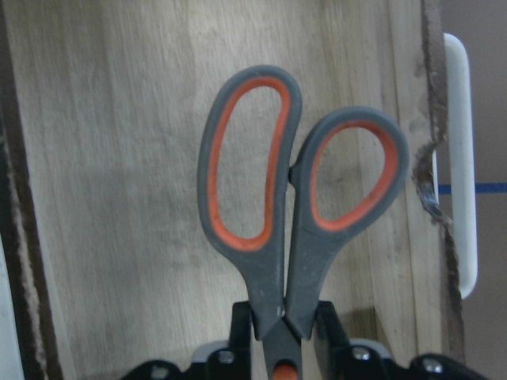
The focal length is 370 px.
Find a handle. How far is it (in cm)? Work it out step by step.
Pixel: (257, 256)
Endpoints: (198, 196), (284, 204)
Size in pixels = sqrt((284 - 198)**2 + (204 - 196)**2) = 86 px
True size ~ 3.4 cm
Depth = focal length * true size / size in pixels = 370 * 3.4 / 86 = 14.6 cm
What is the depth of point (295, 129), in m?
0.141
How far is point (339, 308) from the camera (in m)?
0.263
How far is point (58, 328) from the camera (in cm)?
23.3
